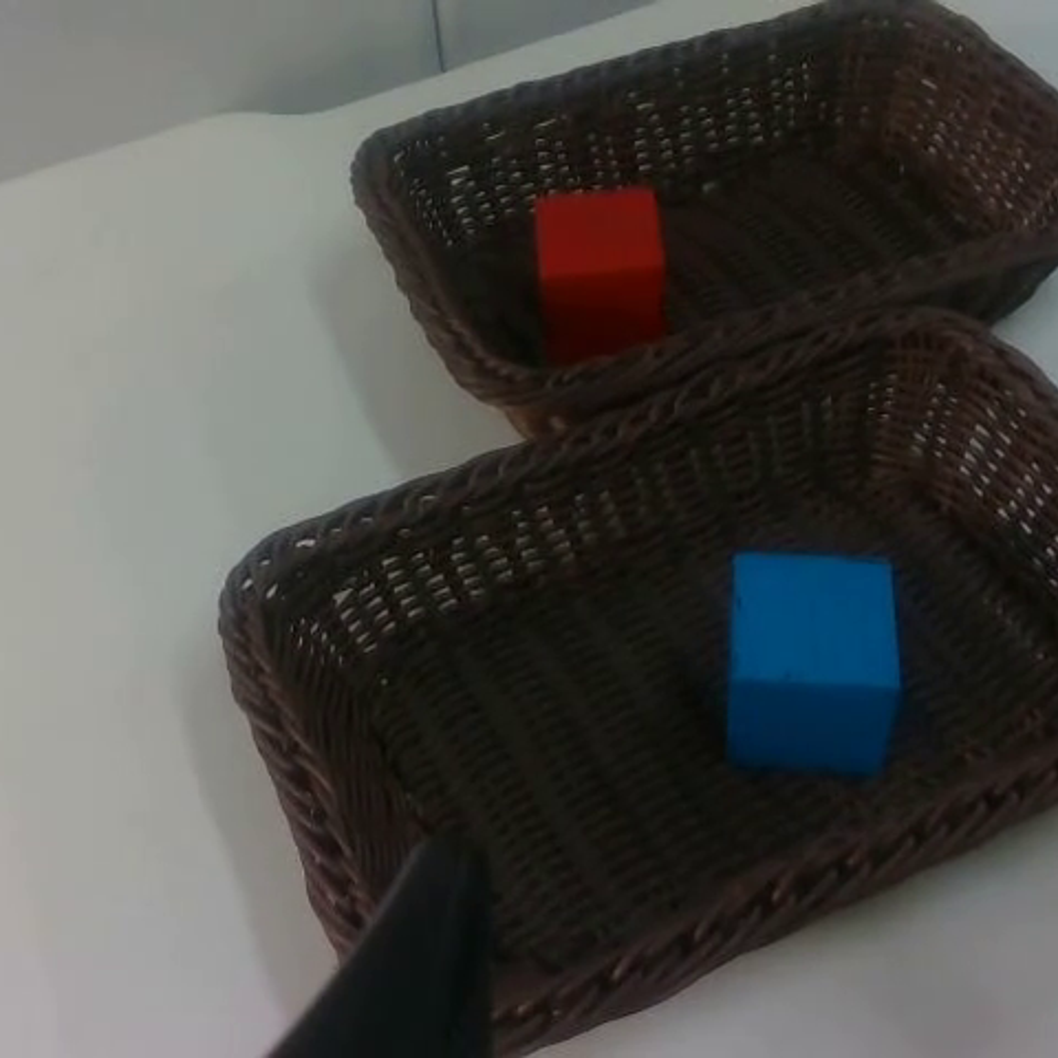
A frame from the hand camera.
Operator: Can you estimate how long the blue cube at pixel [812, 688] is? Use cm. Answer in a sentence.
Robot: It comes to about 6.9 cm.
Operator: Width of the blue cube at pixel [812, 688] please. Use cm. Tell me briefly.
Robot: Best guess: 4.9 cm.
Operator: Seen from the camera, which is farther off, the blue cube at pixel [812, 688] or the red cube at pixel [600, 258]? Answer in a sentence.
Robot: The red cube sits farther back.
